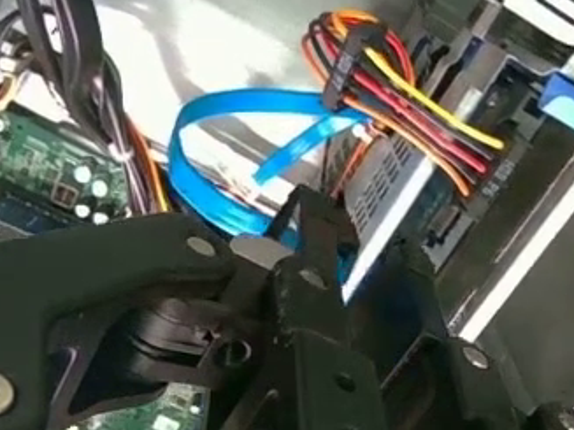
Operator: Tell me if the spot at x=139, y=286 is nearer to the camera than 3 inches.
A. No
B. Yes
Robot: A
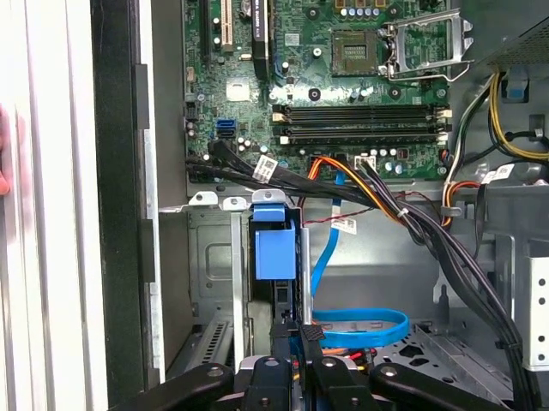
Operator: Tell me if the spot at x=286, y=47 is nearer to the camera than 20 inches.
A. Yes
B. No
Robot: A
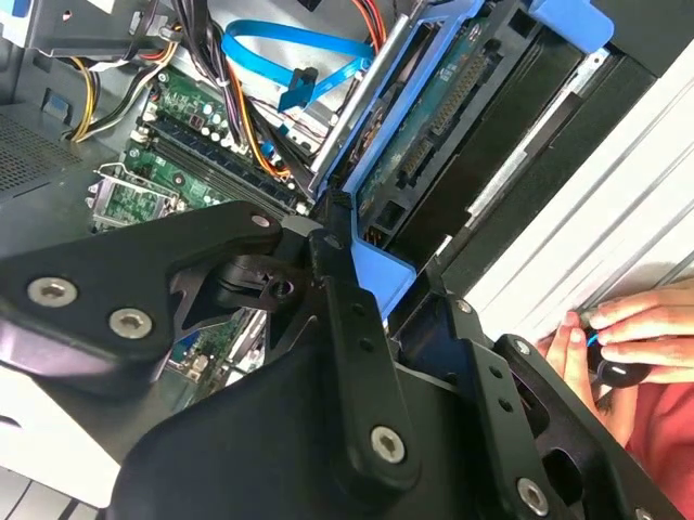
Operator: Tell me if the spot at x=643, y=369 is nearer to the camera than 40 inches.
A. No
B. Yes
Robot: B
